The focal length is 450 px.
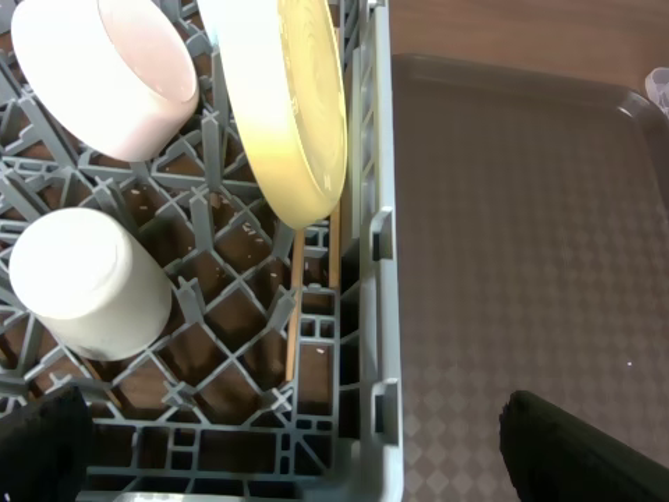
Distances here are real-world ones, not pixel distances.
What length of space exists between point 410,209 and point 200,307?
7.73 inches

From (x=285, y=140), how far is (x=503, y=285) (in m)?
0.238

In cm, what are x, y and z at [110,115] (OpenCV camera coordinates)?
(-13.3, -8.1, 25.7)

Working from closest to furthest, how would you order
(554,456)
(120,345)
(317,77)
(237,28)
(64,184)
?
(554,456) → (237,28) → (120,345) → (317,77) → (64,184)

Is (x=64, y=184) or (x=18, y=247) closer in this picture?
(x=18, y=247)

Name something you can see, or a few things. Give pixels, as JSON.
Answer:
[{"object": "yellow plate", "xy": [300, 96]}]

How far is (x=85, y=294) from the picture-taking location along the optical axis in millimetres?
207

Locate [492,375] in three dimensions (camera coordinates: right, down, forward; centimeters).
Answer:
(11.7, 9.3, 34.6)

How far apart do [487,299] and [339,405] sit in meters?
0.147

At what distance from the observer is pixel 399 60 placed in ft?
1.433

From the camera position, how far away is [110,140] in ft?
0.878

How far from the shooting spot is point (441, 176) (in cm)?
40.2

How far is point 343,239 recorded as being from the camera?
334 millimetres

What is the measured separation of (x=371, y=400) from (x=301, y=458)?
0.080 m

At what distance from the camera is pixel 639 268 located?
0.409m

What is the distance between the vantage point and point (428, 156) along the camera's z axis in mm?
407

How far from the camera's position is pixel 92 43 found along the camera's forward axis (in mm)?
243
